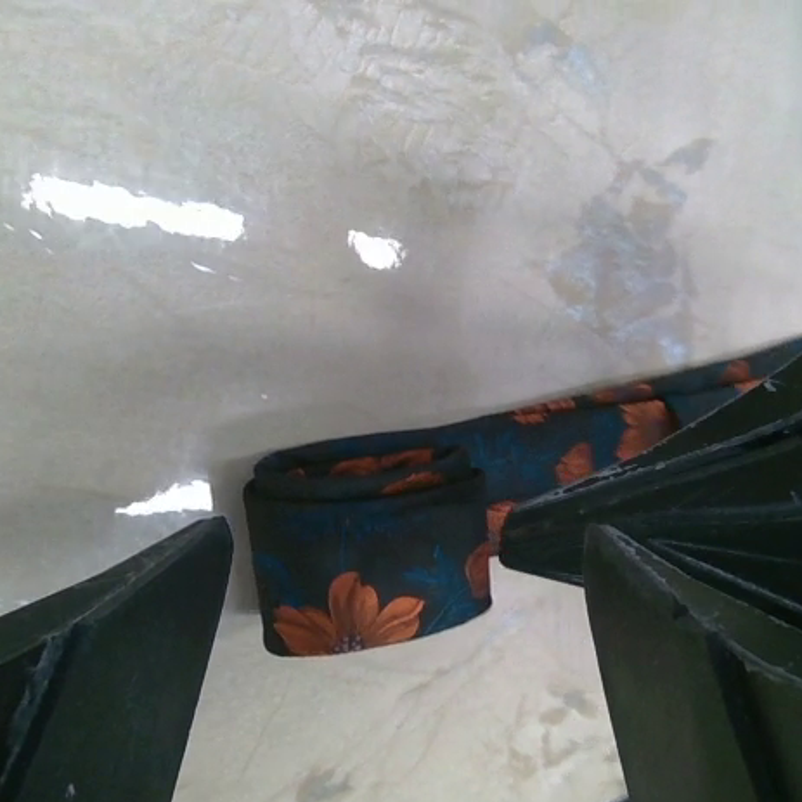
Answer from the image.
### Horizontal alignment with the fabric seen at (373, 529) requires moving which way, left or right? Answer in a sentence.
The answer is left.

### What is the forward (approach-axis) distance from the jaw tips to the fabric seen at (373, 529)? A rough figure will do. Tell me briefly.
About 24 mm.

